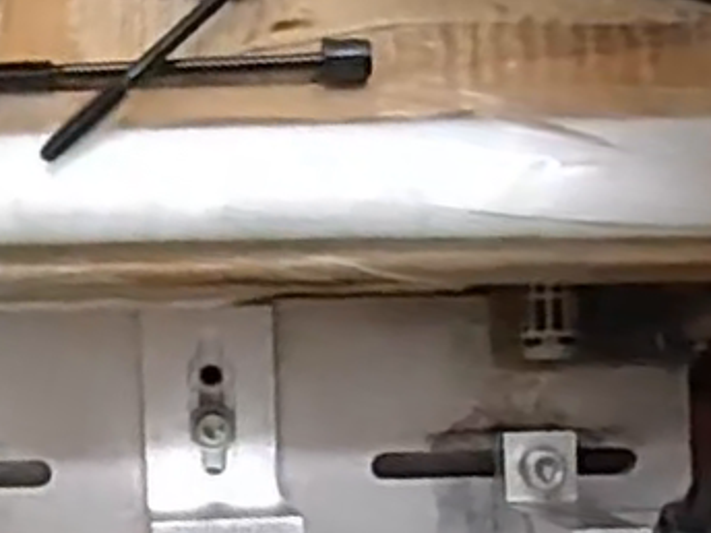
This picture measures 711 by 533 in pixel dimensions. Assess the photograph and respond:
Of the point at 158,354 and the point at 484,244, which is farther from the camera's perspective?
the point at 158,354

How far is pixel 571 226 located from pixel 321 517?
0.408ft

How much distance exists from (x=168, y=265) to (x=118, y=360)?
77 mm

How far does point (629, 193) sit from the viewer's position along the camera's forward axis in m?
0.304

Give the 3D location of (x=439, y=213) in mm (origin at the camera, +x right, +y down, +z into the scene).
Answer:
(18, -12, 303)

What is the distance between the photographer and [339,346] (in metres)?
0.384

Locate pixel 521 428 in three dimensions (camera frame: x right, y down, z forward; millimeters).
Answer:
(47, 47, 393)

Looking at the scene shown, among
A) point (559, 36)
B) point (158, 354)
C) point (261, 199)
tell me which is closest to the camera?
point (261, 199)

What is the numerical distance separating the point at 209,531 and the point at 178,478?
5.9 cm

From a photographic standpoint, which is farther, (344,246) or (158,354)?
(158,354)

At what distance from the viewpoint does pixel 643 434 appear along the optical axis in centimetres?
39.9

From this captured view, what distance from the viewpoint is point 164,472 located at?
37.1cm

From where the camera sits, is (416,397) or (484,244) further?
(416,397)

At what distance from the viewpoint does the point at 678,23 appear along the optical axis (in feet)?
1.096

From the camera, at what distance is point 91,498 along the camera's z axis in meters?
0.372

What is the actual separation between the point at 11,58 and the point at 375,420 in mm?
147

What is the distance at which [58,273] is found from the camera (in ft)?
0.988

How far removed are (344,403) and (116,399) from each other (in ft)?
0.214

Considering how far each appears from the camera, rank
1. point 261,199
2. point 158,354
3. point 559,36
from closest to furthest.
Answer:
1. point 261,199
2. point 559,36
3. point 158,354

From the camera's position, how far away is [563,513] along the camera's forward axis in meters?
0.378

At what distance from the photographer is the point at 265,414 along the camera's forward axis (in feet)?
1.235

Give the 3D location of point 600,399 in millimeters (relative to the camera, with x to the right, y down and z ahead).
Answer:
(70, 39, 397)
